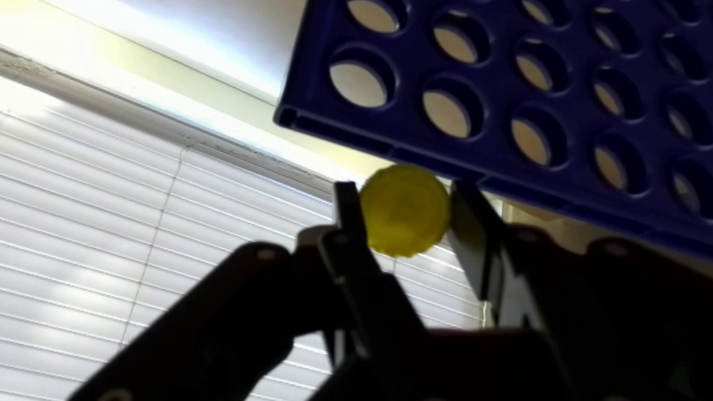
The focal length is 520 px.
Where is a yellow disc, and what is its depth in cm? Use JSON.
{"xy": [404, 217], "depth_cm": 15.5}
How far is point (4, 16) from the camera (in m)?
0.611
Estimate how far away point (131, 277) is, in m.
0.561
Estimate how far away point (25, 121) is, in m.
0.554
